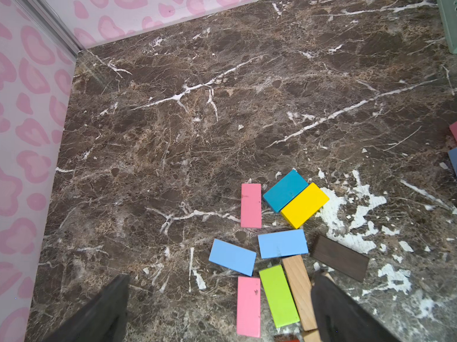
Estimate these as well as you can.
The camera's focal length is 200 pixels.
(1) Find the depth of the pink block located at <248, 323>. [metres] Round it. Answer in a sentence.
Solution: The distance between the lens and the pink block located at <248, 323> is 0.24 m.
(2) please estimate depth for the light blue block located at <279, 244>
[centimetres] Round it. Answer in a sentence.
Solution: The light blue block located at <279, 244> has a depth from the camera of 26 cm.
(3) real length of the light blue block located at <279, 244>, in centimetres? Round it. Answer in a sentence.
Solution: The real-world length of the light blue block located at <279, 244> comes to approximately 6 cm.
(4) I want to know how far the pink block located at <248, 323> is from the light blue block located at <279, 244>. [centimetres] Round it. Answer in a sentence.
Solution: The light blue block located at <279, 244> lies at a distance from the pink block located at <248, 323> of about 10 cm.
